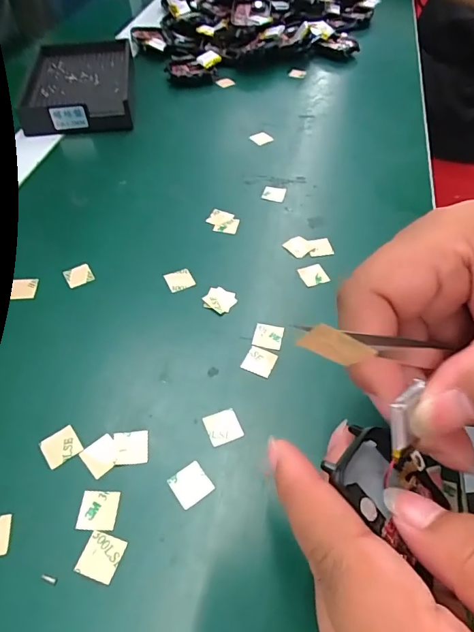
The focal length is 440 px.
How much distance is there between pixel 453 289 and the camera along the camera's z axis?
14.6 cm

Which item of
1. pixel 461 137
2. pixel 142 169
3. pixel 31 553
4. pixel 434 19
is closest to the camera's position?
pixel 31 553

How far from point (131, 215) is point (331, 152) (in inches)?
6.73

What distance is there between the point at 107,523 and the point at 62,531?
1.8cm

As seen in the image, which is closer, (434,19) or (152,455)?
(152,455)

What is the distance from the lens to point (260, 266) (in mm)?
275

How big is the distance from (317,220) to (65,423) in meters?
0.20

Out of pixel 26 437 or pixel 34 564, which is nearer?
pixel 34 564

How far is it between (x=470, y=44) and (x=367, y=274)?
0.81 metres

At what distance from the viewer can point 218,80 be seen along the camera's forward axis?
430 millimetres

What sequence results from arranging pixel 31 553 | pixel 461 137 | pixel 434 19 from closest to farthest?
pixel 31 553
pixel 434 19
pixel 461 137

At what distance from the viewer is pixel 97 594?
0.16 meters

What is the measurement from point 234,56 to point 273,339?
0.34 m

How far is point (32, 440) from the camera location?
0.659 ft

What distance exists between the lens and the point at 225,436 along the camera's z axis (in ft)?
0.67

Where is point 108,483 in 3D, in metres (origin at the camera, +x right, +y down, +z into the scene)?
(-0.056, 0.073, 0.190)

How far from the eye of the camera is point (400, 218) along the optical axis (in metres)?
0.30

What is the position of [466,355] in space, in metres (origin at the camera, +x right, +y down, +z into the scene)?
(0.073, 0.013, 0.139)

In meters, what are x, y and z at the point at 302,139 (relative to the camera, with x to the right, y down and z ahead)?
(0.055, -0.147, 0.365)

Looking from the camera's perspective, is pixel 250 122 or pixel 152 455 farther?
pixel 250 122

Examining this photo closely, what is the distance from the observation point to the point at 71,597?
16.3 cm

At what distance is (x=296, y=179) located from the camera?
0.33 m

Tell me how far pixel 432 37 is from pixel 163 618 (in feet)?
2.92
